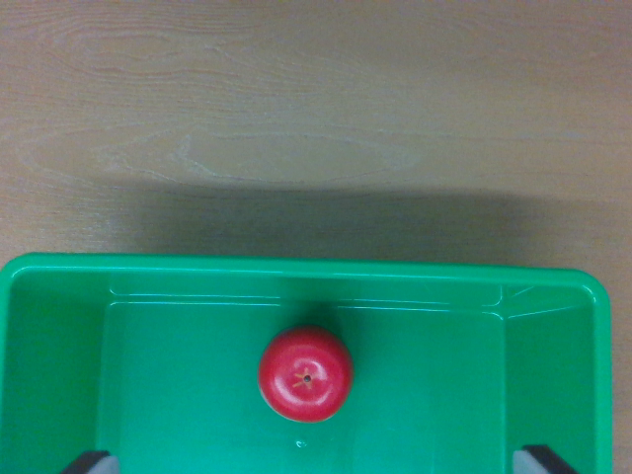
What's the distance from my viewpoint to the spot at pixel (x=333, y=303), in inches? 20.6
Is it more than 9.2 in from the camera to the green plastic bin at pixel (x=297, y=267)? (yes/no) yes
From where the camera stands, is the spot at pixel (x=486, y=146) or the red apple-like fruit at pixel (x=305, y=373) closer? red apple-like fruit at pixel (x=305, y=373)
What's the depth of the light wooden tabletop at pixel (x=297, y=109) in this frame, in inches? 21.2
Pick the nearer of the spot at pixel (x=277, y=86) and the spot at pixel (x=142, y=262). spot at pixel (x=142, y=262)
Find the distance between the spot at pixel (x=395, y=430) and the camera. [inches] 20.2
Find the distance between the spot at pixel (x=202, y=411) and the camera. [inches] 20.3
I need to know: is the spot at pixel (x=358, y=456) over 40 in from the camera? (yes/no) no
